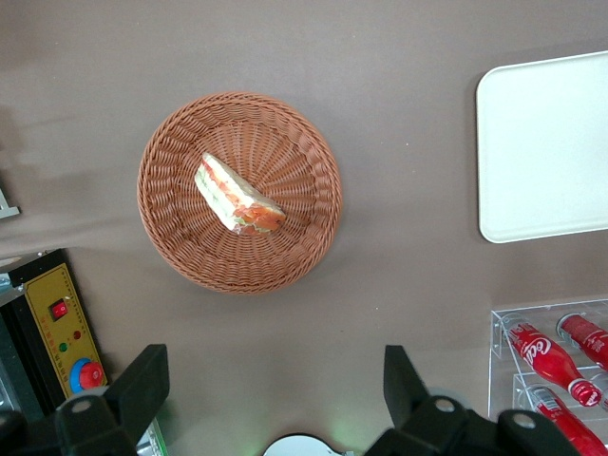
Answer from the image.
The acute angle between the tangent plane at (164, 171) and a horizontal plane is 56°.
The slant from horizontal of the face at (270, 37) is 0°.
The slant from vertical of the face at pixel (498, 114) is 89°.
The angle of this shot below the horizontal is 76°.
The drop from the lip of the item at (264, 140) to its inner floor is 41 millimeters.
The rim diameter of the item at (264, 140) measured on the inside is 272 millimeters.
